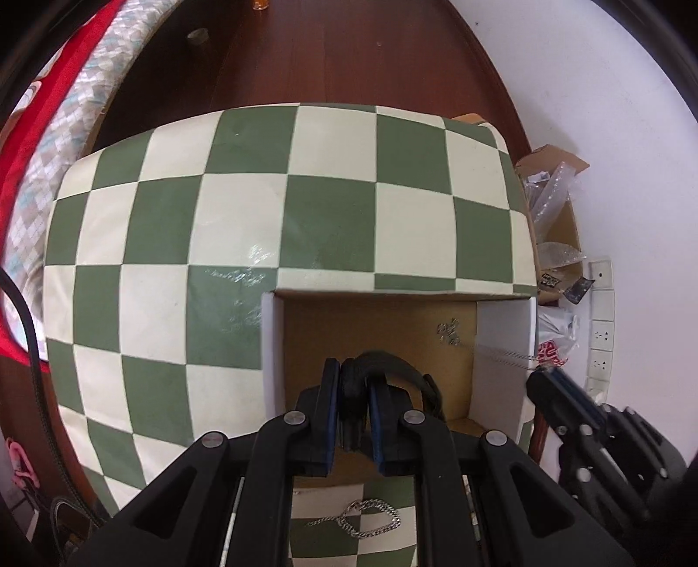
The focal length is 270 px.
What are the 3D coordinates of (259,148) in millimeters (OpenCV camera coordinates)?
(-78, -127, 197)

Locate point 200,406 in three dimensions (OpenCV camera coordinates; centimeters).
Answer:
(-12.4, 9.1, 18.2)

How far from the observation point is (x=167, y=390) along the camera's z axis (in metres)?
0.177

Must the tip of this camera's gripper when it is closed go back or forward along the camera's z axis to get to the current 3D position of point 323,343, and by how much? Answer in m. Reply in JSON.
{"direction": "forward", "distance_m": 0.070}

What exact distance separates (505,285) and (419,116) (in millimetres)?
194

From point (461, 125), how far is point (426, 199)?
0.387ft

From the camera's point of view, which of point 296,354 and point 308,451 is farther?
point 296,354

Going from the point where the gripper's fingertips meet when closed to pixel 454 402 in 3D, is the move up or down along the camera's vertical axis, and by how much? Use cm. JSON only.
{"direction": "down", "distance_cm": 6.4}

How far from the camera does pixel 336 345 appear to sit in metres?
0.203

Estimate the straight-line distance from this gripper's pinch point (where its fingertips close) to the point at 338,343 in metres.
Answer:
0.073

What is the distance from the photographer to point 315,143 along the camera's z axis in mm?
205

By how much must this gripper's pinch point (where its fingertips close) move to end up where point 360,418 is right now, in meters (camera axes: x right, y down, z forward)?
(0.004, 0.014, -0.030)

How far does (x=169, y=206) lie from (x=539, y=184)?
855 millimetres

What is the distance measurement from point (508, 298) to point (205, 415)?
0.259 meters

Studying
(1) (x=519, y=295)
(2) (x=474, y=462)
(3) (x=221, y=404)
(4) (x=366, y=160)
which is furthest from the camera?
(4) (x=366, y=160)

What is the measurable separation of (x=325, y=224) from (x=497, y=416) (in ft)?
0.698

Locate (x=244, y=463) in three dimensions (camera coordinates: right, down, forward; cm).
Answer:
(-3.1, 4.9, 6.3)

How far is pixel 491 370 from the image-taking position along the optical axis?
0.200 metres

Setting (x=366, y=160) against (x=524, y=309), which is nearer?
(x=524, y=309)

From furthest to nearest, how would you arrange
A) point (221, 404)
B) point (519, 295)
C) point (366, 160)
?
point (366, 160) > point (221, 404) > point (519, 295)

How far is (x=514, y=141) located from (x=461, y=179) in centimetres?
90.6

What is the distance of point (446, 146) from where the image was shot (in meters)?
0.229

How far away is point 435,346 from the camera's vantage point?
0.715 feet

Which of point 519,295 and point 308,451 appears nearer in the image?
point 308,451

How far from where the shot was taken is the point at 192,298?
0.184 meters

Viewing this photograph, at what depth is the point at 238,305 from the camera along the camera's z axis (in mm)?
191

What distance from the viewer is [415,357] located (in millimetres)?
215
